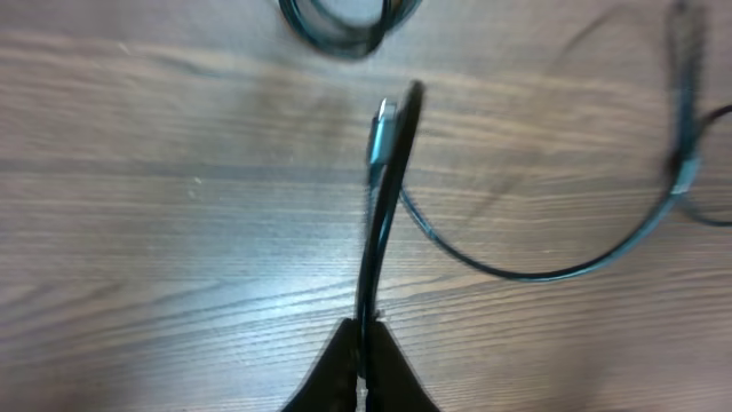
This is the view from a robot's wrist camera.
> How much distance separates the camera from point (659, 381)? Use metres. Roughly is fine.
Estimated at 0.41 metres.
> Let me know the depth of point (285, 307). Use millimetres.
Looks like 300 millimetres.
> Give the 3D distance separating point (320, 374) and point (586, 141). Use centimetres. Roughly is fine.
That's roughly 30 centimetres.
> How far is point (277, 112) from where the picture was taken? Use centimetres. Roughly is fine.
About 25 centimetres from the camera.
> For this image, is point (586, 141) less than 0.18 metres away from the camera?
no
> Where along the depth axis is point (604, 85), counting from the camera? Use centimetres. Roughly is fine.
It's 28 centimetres away.
